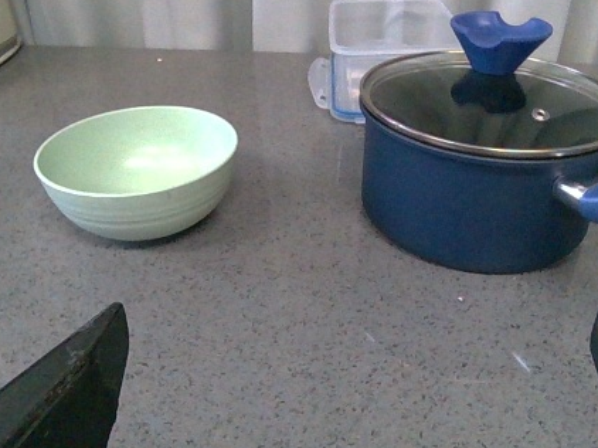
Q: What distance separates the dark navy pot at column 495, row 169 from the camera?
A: about 29.9 cm
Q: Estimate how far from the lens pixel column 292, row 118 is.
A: about 55.2 cm
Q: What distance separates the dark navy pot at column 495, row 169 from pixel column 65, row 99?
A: about 47.6 cm
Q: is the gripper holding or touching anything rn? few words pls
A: nothing that can be seen
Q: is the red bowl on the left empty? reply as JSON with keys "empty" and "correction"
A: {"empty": true, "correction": "the bowl on the left is pale green, not red"}
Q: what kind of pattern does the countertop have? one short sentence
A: It's grey with fine light and dark speckles.
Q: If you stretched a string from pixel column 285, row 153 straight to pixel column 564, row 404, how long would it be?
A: about 29.6 cm
